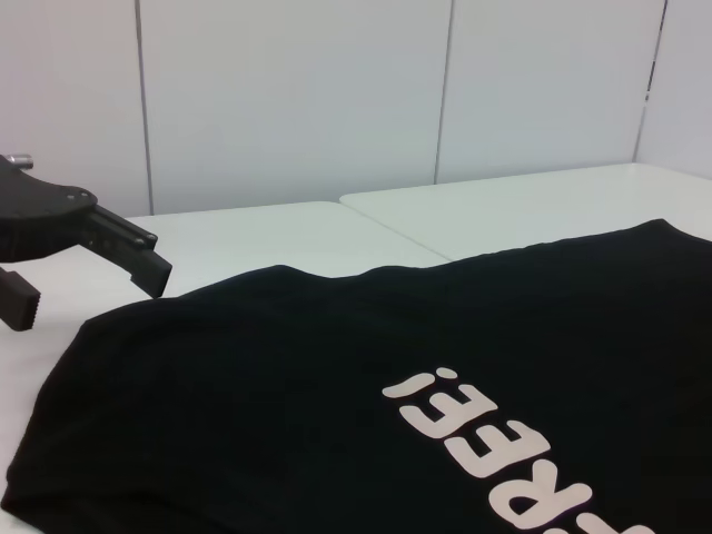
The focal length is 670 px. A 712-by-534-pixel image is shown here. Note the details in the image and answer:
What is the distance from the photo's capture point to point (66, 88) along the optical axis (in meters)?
0.734

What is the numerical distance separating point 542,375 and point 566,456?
9.1 centimetres

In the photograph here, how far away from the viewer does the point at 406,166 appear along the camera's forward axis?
955 millimetres

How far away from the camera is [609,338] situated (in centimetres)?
51.1

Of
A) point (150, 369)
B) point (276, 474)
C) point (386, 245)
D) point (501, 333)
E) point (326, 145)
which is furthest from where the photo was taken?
point (326, 145)

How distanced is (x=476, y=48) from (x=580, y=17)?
0.178m

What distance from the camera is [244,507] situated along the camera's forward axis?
315 millimetres

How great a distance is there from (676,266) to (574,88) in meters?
0.452

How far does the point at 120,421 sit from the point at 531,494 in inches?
8.73

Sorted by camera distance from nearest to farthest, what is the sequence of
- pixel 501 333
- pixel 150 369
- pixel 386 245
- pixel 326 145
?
pixel 150 369
pixel 501 333
pixel 386 245
pixel 326 145

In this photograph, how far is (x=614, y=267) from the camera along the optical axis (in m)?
0.657

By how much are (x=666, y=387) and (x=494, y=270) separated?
213mm

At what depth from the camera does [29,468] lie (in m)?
0.333

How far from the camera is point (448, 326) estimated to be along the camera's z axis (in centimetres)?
51.1

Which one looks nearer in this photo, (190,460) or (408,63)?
(190,460)

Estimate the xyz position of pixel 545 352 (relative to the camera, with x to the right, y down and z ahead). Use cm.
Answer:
(13.1, 6.0, 48.4)

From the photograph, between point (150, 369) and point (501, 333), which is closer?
point (150, 369)

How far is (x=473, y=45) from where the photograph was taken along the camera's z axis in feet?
3.038

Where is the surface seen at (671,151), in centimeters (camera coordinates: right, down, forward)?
(49.5, -18.7, 109.1)

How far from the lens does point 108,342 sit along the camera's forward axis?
0.454 meters

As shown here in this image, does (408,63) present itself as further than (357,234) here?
Yes

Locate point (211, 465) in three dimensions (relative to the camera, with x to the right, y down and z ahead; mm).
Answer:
(-76, 100, 343)

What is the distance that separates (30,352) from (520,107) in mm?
770
